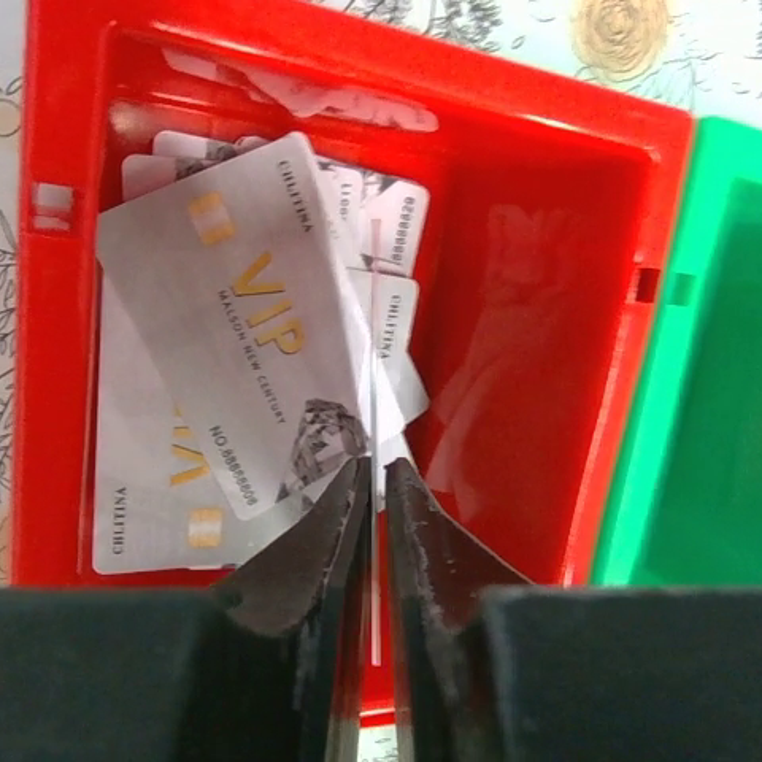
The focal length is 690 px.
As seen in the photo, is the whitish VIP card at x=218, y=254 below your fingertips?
no
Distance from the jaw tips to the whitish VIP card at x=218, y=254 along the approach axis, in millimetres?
roughly 49 mm
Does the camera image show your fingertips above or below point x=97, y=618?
above
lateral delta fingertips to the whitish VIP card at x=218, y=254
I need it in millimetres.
39 mm to the left
